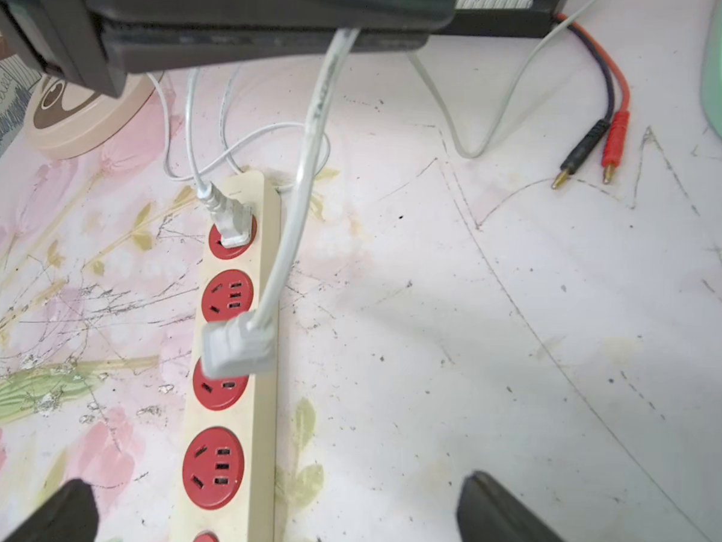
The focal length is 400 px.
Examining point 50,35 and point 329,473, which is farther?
point 329,473

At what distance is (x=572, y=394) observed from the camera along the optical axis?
0.705 feet

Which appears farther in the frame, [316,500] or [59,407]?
[59,407]

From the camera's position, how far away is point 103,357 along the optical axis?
284mm

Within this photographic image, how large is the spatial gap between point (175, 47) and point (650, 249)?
236mm

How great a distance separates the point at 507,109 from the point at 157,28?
0.25 m

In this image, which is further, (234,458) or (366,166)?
(366,166)

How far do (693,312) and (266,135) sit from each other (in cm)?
28.6

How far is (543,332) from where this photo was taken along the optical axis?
22.8cm

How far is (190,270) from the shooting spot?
0.30m

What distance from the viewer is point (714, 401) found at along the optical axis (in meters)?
0.20

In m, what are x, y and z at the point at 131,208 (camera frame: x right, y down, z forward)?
(-0.217, -0.056, 0.347)

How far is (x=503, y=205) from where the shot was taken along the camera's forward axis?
262 millimetres

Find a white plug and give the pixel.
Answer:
[237, 344]

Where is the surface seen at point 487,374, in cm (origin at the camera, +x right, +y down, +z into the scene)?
(6.1, 4.9, 22.5)

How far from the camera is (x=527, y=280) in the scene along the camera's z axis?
241mm

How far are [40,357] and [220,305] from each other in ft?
0.67

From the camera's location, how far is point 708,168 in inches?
9.63
